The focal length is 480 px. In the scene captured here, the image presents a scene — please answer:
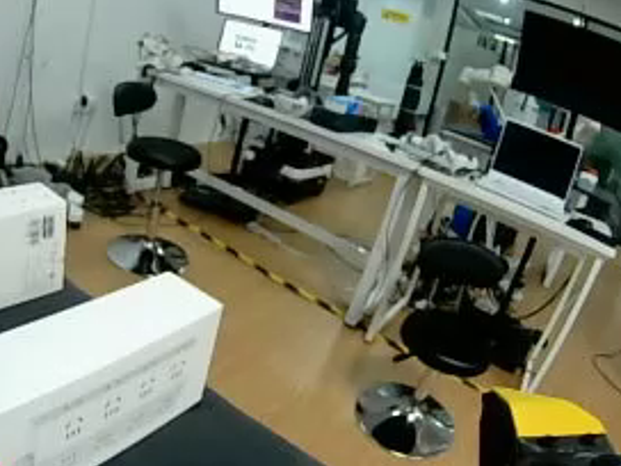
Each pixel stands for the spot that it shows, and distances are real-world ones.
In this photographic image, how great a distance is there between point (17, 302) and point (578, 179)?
199.8 centimetres

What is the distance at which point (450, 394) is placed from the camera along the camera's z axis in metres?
1.80

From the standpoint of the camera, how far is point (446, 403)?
68.62 inches

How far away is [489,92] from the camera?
3.24 metres

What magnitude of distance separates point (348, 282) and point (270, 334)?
692 millimetres

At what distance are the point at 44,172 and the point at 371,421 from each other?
187.3 centimetres

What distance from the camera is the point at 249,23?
2.46 metres

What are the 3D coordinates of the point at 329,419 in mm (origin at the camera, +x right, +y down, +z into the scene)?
(85, 619, 1531)

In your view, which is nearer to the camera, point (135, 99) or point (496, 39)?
point (135, 99)

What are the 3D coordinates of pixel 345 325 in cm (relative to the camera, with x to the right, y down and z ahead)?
(16.2, 40.2, 208.3)

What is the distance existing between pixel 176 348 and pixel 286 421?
1253mm

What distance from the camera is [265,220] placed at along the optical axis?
288.9 centimetres

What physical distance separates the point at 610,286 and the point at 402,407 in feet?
9.64

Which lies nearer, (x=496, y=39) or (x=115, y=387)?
(x=115, y=387)

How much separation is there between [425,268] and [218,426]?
1279 mm

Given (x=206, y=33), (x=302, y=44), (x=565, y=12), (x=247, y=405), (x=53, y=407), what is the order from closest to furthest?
(x=53, y=407), (x=247, y=405), (x=302, y=44), (x=206, y=33), (x=565, y=12)

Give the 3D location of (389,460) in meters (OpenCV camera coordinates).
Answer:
(0.280, 0.726, 1.420)

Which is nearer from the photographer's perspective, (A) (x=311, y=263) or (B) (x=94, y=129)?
(A) (x=311, y=263)

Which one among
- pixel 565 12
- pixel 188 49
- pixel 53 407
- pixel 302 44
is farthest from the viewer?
pixel 565 12

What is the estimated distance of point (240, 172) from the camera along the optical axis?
3.21 metres

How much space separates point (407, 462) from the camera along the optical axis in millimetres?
1425

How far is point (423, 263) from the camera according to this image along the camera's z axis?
62.18 inches

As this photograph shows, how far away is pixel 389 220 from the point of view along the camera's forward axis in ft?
6.13
